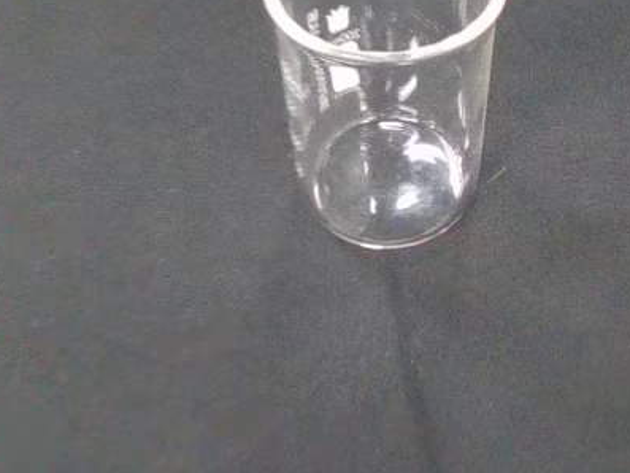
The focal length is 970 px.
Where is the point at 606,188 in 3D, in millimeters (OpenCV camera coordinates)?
(104, -17, 342)

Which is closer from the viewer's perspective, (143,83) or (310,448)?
(310,448)

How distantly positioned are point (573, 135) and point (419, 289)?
87 millimetres

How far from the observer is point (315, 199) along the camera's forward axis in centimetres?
34.2

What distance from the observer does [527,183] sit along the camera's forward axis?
1.137 ft

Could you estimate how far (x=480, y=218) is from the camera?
0.340m

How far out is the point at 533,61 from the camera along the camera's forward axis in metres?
0.380

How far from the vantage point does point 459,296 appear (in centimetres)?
32.4

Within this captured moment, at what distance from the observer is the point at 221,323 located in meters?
0.327

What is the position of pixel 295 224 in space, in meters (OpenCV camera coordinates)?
(-0.007, -0.004, 0.347)

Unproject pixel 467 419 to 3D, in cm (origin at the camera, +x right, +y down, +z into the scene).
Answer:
(4.7, 5.7, 30.1)

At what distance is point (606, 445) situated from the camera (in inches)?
11.58

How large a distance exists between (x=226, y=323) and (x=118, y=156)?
0.086 metres

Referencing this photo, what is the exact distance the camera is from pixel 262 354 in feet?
1.048

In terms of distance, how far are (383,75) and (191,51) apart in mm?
132

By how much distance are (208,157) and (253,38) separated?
67 millimetres

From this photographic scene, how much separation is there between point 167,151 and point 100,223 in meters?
0.038

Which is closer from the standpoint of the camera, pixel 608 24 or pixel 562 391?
pixel 562 391

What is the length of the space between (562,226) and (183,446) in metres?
0.147

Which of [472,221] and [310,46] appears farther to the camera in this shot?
[472,221]

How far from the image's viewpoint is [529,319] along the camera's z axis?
31.7cm
